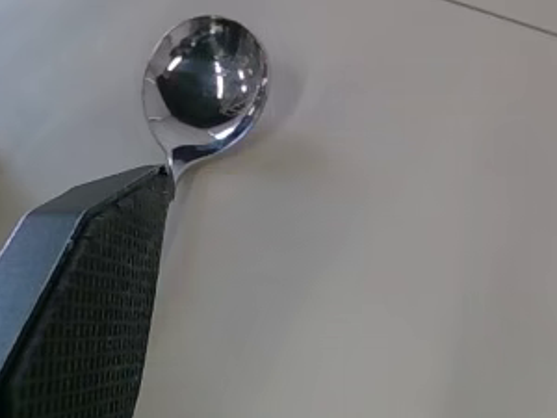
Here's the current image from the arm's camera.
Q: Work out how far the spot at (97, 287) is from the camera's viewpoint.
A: It's about 3.0 inches away.
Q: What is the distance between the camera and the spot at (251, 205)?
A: 9.0 inches from the camera.
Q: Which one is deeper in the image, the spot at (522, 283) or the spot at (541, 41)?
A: That's the spot at (541, 41).
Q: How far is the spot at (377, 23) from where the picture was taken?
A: I'd estimate 11.0 inches.
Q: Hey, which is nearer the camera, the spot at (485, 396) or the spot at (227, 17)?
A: The spot at (485, 396) is closer.
